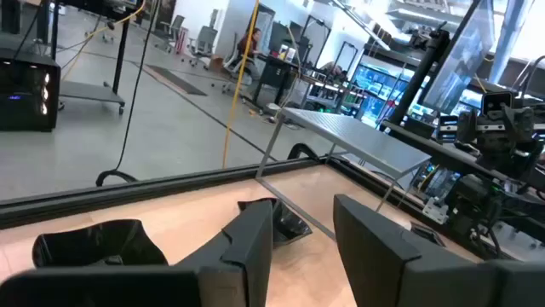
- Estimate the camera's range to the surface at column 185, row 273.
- 4 centimetres.
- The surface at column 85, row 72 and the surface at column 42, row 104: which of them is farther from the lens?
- The surface at column 85, row 72.
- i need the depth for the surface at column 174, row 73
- 455 centimetres.
